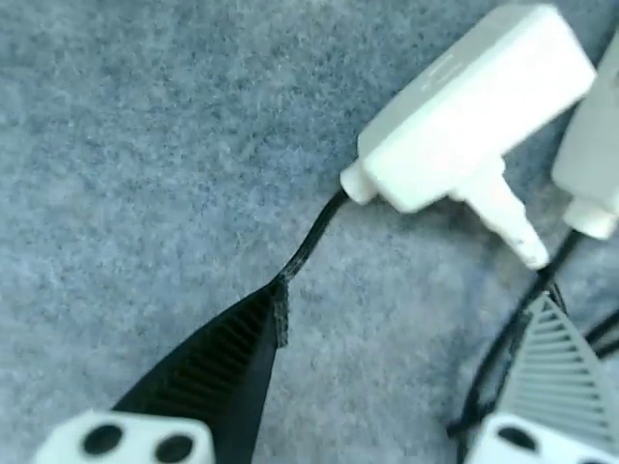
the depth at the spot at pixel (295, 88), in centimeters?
11.9 centimeters.
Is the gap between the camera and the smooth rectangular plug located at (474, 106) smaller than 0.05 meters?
No.
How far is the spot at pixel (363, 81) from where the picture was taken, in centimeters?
11.7 centimeters.
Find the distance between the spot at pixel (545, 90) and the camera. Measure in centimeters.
9.0 centimeters.
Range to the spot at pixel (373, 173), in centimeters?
10.0 centimeters.
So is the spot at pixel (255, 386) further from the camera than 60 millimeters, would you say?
Yes.
